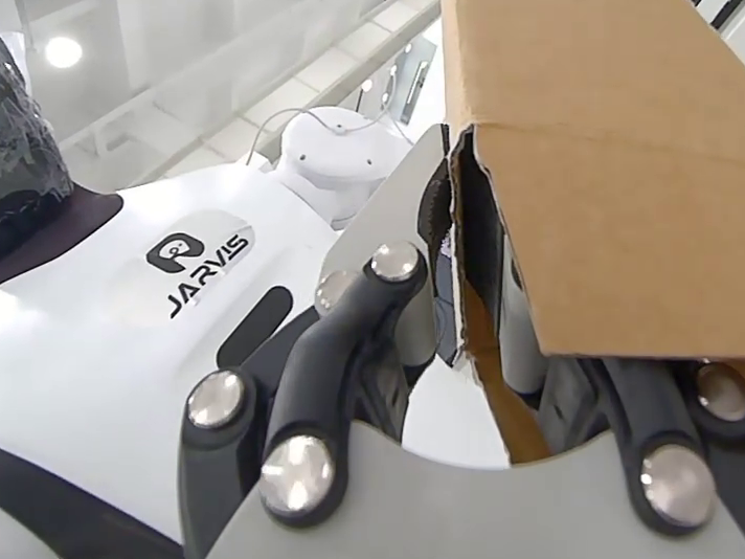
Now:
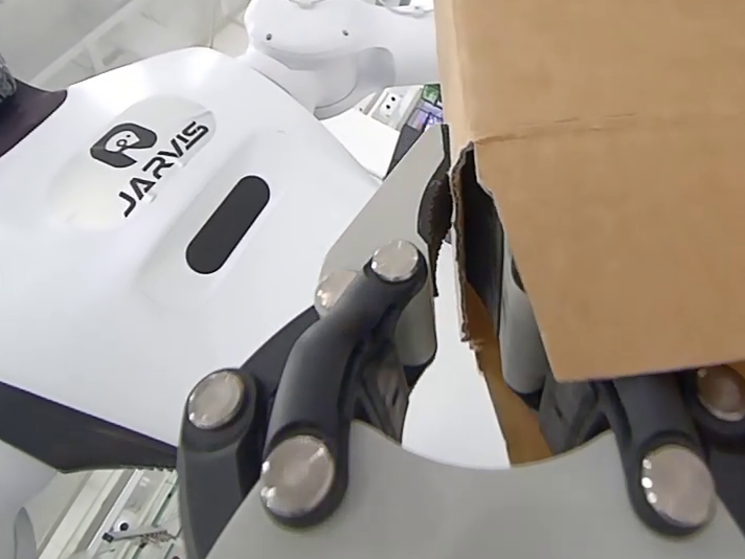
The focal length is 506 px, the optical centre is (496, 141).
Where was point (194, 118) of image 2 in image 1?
[236, 232]
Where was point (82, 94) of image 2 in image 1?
[136, 201]
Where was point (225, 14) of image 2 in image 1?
[234, 109]
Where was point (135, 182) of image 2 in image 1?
[183, 287]
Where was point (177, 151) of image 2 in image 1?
[221, 261]
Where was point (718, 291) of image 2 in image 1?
moved
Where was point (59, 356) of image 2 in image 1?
[90, 445]
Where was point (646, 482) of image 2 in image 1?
on the gripper
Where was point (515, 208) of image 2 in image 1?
moved
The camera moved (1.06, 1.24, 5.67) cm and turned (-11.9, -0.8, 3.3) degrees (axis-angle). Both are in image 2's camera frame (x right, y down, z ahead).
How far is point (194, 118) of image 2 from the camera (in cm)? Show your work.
Match in image 1: (236, 232)
Lens distortion: small
Corrected for the turn = (236, 232) rotated by (11.9, 0.8, -3.3) degrees = (252, 140)
Parallax in x = 252 - 194 = 58 px
Pixels from centre = 252 - 496 = -244 px
Depth = (focal length · move right - pixels from centre · move ahead) / parallax = (506 · 1.06 - (-244) · 5.67) / 58 = (536.36 - (-1383.48)) / 58 = 1919.84 / 58 = 33.1 cm
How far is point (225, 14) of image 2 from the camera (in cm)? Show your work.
Match in image 1: (234, 109)
Lens distortion: small
Corrected for the turn = (234, 109) rotated by (11.9, 0.8, -3.3) degrees = (230, 17)
Parallax in x = 230 - 225 = 5 px, too small to triangulate
Estimated depth ≈ 529.6 cm
